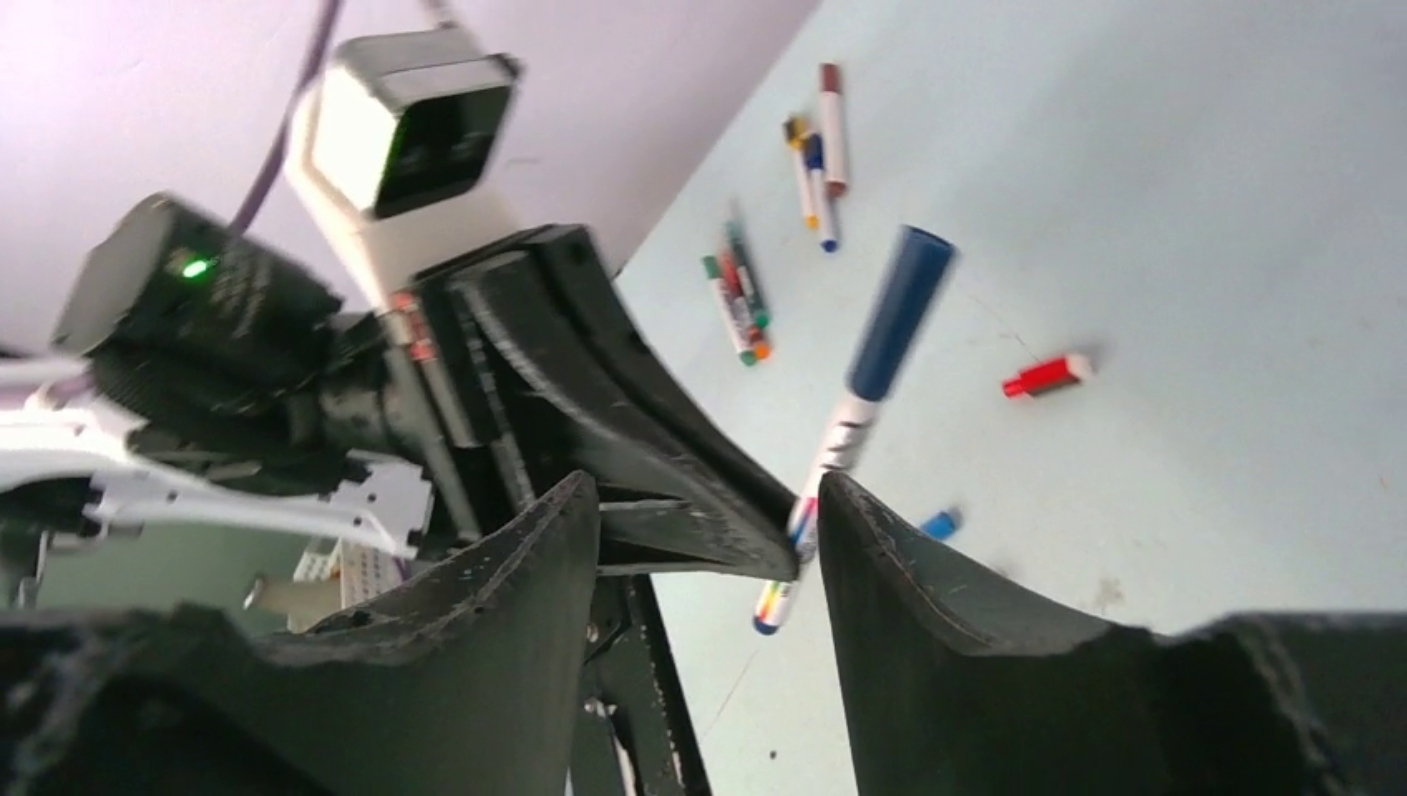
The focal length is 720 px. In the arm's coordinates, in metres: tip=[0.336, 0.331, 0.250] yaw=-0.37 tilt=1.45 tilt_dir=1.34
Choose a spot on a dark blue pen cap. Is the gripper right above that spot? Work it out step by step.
Dark blue pen cap: pixel (921, 264)
Where the gripper would land: (1139, 630)
Error right in the picture ≈ 0.050 m (as if seen from straight overhead; perspective puts the point's pixel left of the landing spot)
Error up in the picture ≈ 0.034 m
Picture right, in the arm's axes = (cos(yaw), sin(yaw)) = (cos(-0.37), sin(-0.37)) = (0.932, -0.362)
Picture up, in the arm's axes = (-sin(yaw), cos(yaw)) = (0.362, 0.932)
Move = error right · picture right + error up · picture up = 0.050 · (0.932, -0.362) + 0.034 · (0.362, 0.932) = (0.059, 0.014) m
Target = tip + move = (0.336, 0.331) + (0.059, 0.014) = (0.395, 0.345) m
Length of the move = √(0.059² + 0.014²) = 0.061 m
Lined up (within 0.02 m)? 0.061 ≥ 0.02, so no
